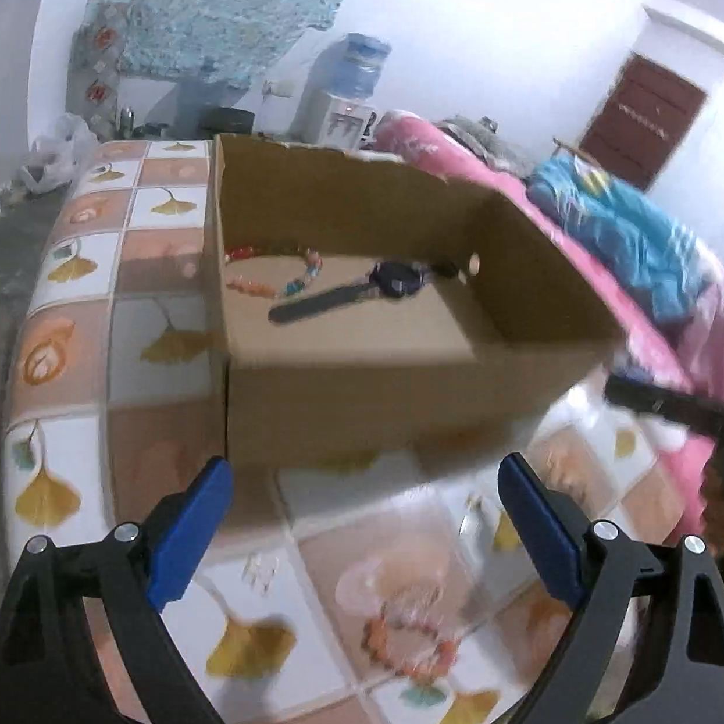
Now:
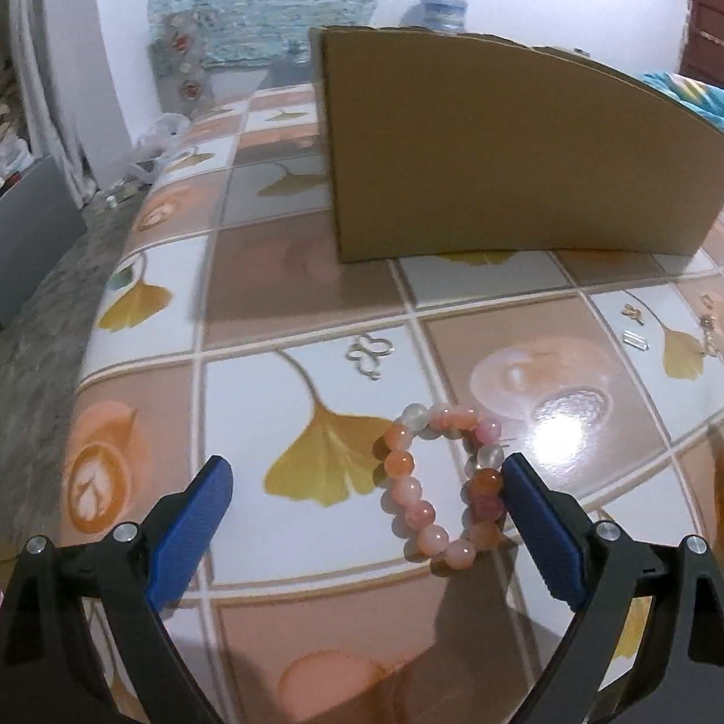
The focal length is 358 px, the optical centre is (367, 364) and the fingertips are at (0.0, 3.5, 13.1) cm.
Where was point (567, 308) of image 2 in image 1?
[418, 510]
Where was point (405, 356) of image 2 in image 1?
[286, 576]
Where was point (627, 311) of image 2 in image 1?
[469, 501]
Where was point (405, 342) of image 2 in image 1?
[286, 563]
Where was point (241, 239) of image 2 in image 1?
[132, 432]
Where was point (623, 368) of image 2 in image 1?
[456, 561]
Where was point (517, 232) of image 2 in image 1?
[383, 444]
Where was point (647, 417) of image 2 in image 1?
[469, 595]
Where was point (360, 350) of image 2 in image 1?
[251, 574]
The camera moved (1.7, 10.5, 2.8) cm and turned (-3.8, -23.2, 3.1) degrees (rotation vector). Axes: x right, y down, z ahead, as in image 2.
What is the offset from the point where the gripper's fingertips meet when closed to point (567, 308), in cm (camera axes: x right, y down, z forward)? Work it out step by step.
Same point in image 1: (418, 510)
Lens distortion: too large to triangulate
Estimated depth ≈ 16.1 cm
Right of the camera ≈ 10.2 cm
Down from the camera ≈ -2.8 cm
From the fingertips = (right, down, depth) - fingertips = (10.2, -2.8, 16.1) - (0.0, 3.5, 13.1) = (10.2, -6.3, 3.0) cm
Between the fingers? no
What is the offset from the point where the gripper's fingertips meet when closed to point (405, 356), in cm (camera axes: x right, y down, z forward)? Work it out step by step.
Same point in image 1: (286, 576)
Lens distortion: too large to triangulate
Estimated depth ≈ 14.5 cm
Right of the camera = (x - centre x) · depth / focal length = (405 - 367) · 14.5 / 358 = 1.5 cm
Down from the camera = (y - centre y) · depth / focal length = (356 - 364) · 14.5 / 358 = -0.3 cm
From the fingertips = (right, down, depth) - fingertips = (1.5, -0.3, 14.5) - (0.0, 3.5, 13.1) = (1.5, -3.8, 1.4) cm
Between the fingers? no
